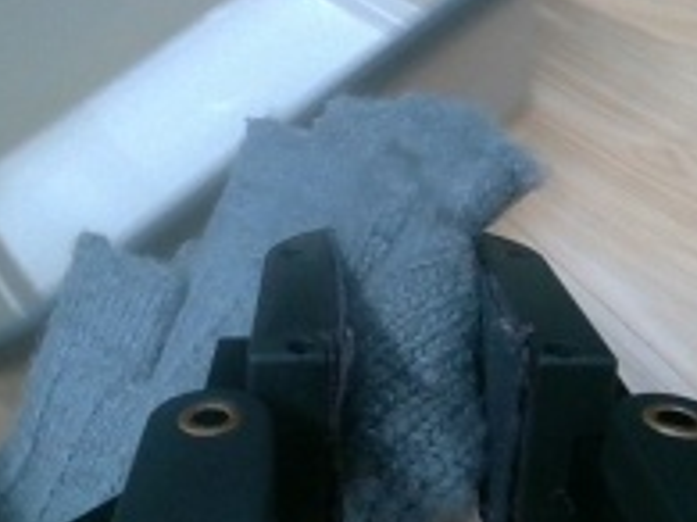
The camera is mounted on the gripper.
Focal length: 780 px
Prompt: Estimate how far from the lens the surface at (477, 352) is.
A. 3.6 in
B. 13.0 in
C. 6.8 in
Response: A

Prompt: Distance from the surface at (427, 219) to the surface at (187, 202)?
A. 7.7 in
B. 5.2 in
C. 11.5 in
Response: B

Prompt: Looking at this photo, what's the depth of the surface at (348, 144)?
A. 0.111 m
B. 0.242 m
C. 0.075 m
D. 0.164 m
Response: A

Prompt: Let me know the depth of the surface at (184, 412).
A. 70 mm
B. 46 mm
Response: A

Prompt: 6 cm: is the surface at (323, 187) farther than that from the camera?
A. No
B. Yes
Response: B

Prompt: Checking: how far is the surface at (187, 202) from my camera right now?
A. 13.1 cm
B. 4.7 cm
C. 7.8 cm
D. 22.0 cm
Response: D

